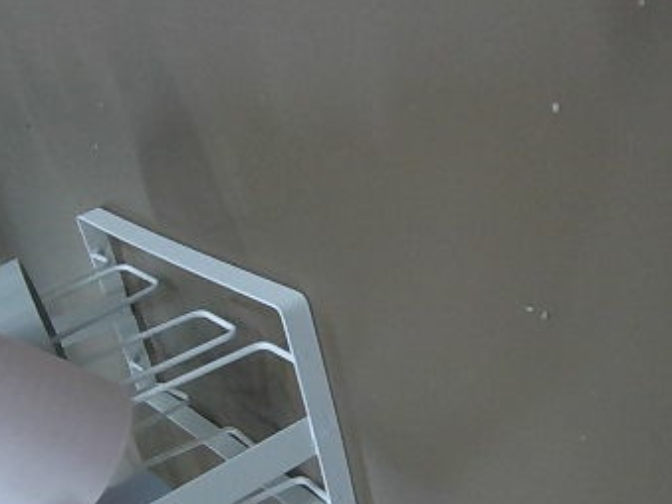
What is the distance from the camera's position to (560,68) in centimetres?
23.1

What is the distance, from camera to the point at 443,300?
312 mm

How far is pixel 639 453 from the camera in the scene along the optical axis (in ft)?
0.850

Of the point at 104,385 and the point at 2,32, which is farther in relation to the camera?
the point at 2,32

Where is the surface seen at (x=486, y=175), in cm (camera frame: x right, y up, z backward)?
(4.4, 2.2, -26.9)

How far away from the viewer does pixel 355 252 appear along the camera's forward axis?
0.347 meters

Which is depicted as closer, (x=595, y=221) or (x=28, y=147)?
(x=595, y=221)

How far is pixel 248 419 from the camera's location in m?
0.506

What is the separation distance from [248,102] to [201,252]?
0.120 m

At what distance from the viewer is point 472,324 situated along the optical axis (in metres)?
0.304

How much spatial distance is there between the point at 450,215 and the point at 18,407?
17.7cm

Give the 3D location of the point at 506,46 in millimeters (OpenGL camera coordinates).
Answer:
(45, 54, -244)

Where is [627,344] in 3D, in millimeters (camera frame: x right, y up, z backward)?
(81, -25, -247)

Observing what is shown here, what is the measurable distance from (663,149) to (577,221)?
0.037 metres

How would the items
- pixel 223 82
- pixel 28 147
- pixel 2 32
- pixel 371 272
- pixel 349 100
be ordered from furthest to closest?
pixel 28 147 → pixel 2 32 → pixel 223 82 → pixel 371 272 → pixel 349 100

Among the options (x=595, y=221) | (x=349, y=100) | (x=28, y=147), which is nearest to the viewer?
(x=595, y=221)

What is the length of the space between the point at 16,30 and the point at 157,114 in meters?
0.170

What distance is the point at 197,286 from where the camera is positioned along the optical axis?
481mm

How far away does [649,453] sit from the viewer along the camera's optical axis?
0.256 m

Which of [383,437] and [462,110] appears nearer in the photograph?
[462,110]

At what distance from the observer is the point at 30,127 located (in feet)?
2.038

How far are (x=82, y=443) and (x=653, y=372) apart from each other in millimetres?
221

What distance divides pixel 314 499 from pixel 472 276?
0.691 ft
